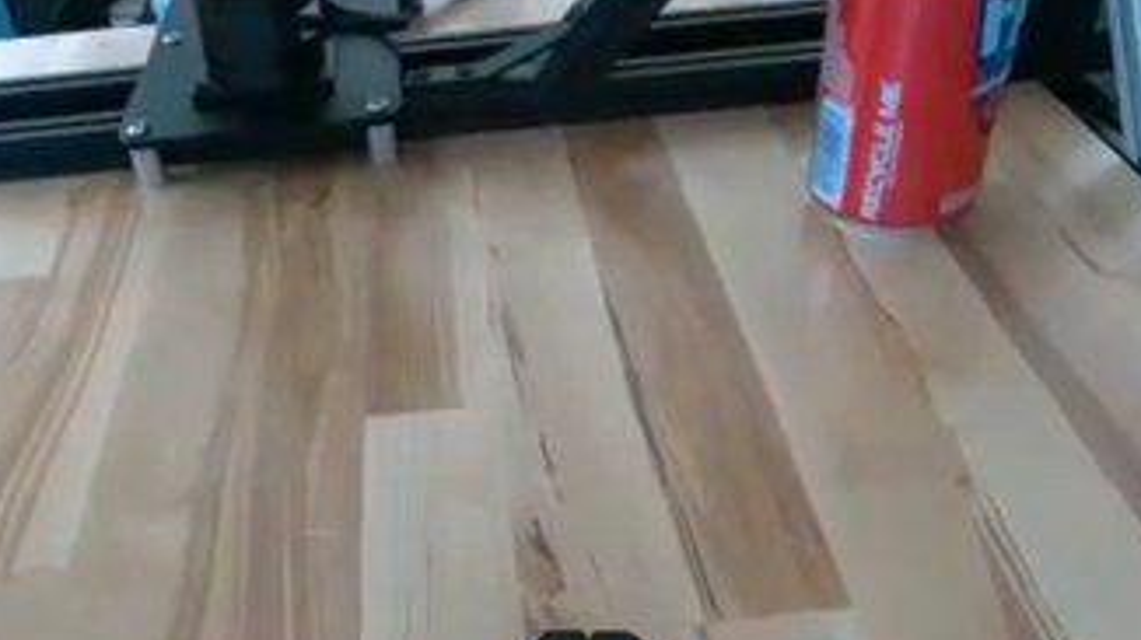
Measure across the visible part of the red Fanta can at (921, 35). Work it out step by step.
Actual size ≈ 6.4 cm
Edge pixels: (827, 25), (1014, 46)
Apparent size = sqrt((1014 - 827)^2 + (46 - 25)^2) = 188 px
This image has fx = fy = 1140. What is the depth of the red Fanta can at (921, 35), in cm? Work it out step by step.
Depth = focal length * actual size / apparent size = 1140 * 6.4 / 188 = 38.8 cm
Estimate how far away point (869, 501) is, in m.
0.332
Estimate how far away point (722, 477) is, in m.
0.344
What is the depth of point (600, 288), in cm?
42.5
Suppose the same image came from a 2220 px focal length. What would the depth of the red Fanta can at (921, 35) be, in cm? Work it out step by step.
Depth = focal length * actual size / apparent size = 2220 * 6.4 / 188 = 75.6 cm
